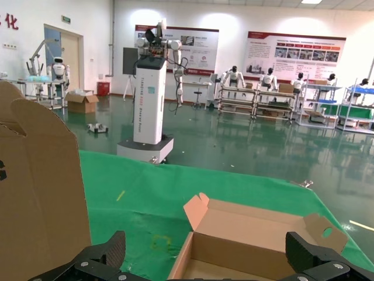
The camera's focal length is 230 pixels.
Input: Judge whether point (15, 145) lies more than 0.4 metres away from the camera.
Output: No
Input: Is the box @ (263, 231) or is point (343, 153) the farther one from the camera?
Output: point (343, 153)
